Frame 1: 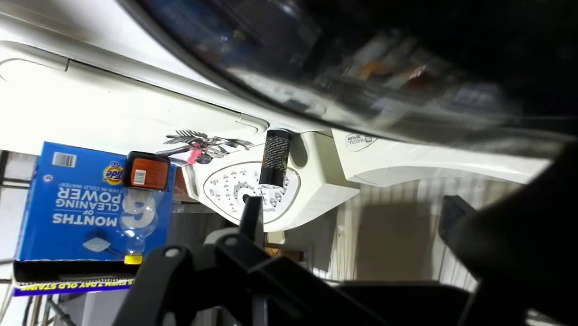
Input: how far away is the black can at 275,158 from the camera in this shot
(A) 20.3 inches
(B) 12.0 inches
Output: (A)
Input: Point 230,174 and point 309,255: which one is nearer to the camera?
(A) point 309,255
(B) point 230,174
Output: (B)
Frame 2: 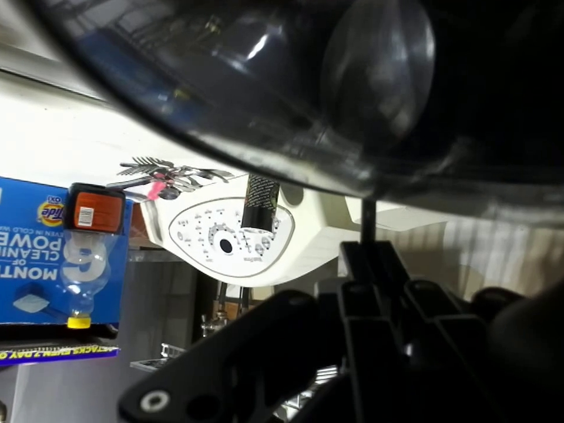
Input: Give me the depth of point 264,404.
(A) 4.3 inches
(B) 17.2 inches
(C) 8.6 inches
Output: (A)
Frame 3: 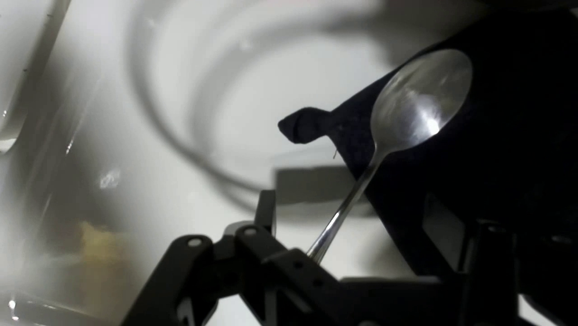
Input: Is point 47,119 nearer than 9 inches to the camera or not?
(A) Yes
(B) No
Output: (A)
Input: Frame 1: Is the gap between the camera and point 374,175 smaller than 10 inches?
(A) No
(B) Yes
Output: (A)
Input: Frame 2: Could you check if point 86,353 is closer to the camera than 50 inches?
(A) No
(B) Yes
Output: (B)
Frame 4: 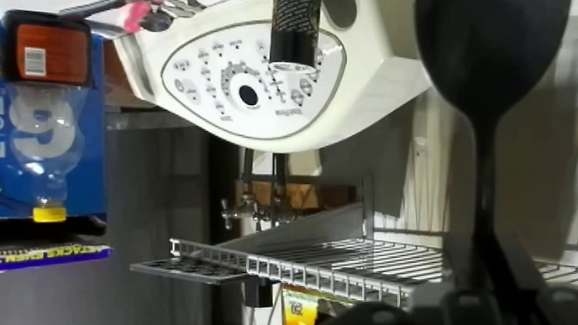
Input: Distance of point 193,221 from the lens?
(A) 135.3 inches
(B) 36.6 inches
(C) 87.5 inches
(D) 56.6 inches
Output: (D)
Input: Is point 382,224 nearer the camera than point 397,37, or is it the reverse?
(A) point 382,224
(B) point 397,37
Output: (B)
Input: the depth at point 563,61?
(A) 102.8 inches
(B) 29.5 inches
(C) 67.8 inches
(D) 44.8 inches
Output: (B)
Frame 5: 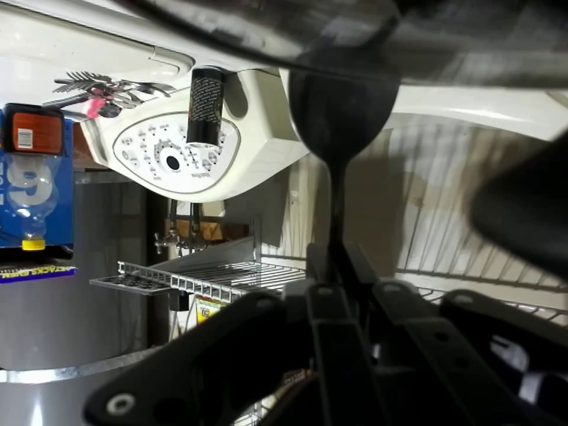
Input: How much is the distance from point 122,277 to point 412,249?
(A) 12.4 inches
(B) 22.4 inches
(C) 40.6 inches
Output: (B)
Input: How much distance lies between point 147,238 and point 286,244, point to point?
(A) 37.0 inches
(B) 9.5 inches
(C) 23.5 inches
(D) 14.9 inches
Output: (C)
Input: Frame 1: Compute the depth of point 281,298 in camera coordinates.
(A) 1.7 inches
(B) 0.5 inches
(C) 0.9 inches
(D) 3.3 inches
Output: (D)
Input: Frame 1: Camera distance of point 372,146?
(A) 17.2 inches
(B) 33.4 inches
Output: (A)
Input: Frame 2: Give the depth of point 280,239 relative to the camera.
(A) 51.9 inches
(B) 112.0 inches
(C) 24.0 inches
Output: (C)
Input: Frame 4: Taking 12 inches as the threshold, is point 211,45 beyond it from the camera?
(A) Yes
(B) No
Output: (A)
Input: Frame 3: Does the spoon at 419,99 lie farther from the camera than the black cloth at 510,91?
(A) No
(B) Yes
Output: (A)
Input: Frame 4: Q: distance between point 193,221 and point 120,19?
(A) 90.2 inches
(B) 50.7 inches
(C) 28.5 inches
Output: (C)
